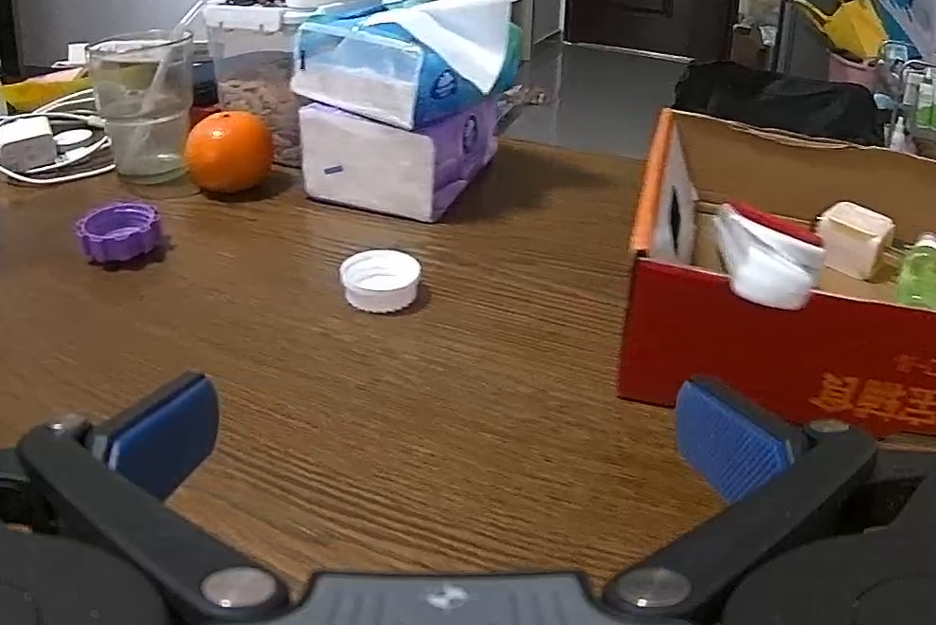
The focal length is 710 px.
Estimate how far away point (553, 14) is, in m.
4.411
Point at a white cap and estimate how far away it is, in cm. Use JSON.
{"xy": [380, 281], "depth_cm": 35.3}
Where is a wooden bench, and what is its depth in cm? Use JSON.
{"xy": [447, 430], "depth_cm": 27.2}
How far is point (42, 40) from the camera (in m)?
3.573
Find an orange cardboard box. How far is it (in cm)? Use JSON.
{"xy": [873, 365], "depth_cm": 24.0}
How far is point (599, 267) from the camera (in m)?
0.395
